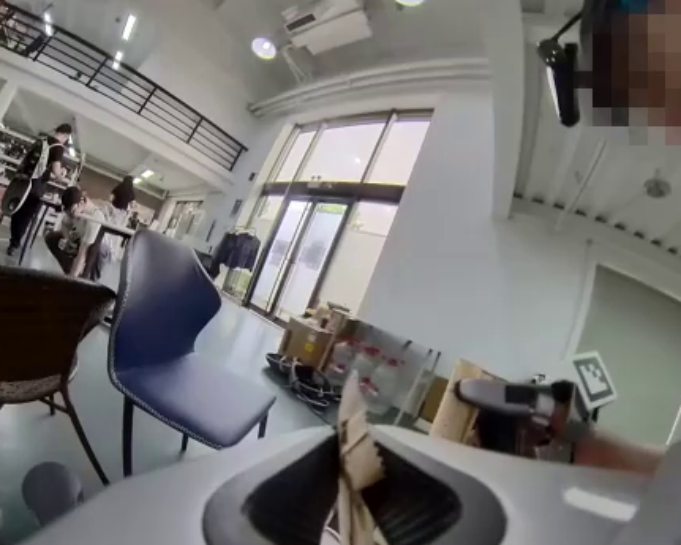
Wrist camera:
Q1. Which is the closer of the two, pixel 237,285 or pixel 411,384?
A1. pixel 411,384

Q2. The cardboard at 357,479 is how far from the camera?
A2. about 0.07 meters

Q3. what is distance between pixel 525,165 and the cardboard at 357,479
A3. about 2.72 meters

Q4. What is the direct line distance between pixel 349,225 and pixel 558,288?
A4. about 2.91 meters

